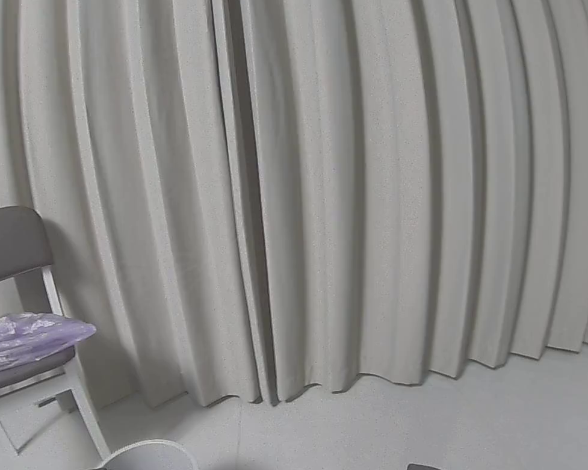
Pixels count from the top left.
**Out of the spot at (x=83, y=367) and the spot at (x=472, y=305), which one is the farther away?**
The spot at (x=472, y=305)

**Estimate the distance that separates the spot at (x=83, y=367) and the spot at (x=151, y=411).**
30.2 centimetres

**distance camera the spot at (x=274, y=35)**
88.7 centimetres

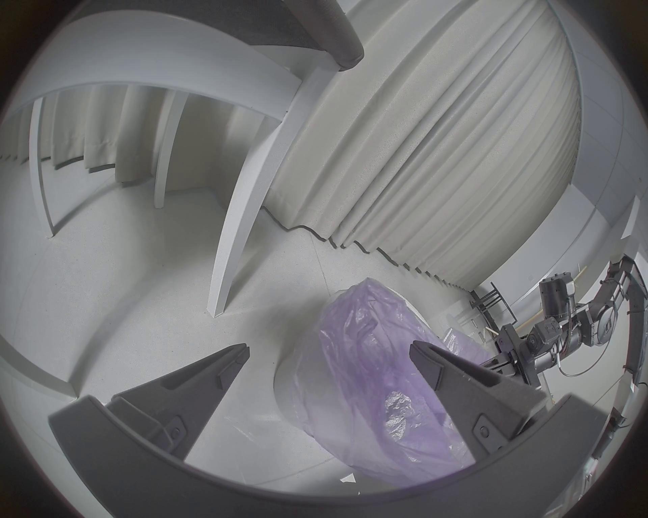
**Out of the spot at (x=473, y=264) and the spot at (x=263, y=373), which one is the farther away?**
The spot at (x=473, y=264)

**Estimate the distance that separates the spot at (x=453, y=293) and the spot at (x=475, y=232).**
86.6 centimetres

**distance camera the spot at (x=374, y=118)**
46.7 centimetres

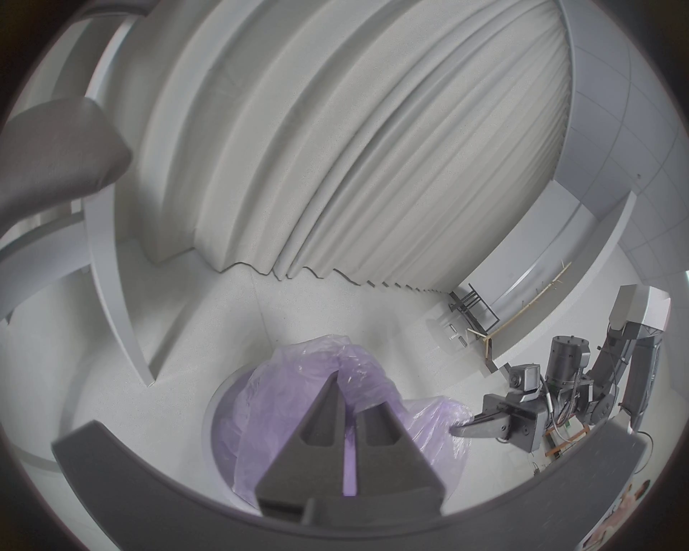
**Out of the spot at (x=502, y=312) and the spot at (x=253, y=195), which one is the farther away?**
The spot at (x=502, y=312)

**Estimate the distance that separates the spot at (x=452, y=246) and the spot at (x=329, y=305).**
125.3 centimetres

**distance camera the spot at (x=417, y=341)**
110.4 centimetres

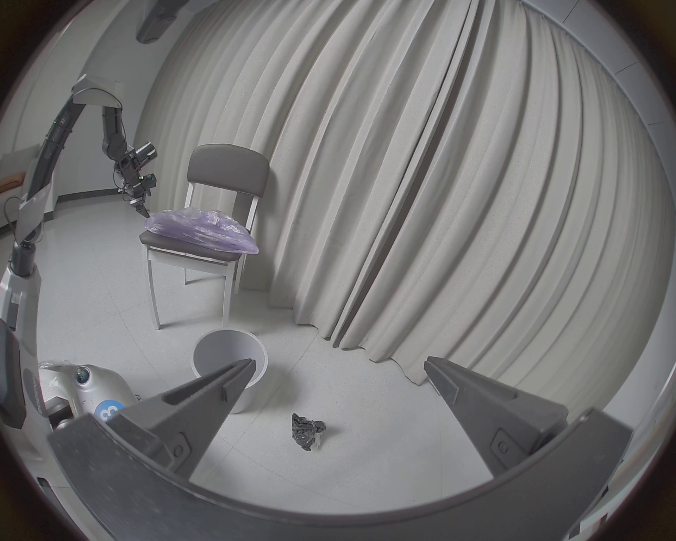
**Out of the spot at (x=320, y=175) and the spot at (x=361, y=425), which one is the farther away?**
The spot at (x=320, y=175)

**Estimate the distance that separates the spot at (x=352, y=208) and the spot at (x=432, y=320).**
66.5 centimetres

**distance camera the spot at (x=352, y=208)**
79.0 centimetres

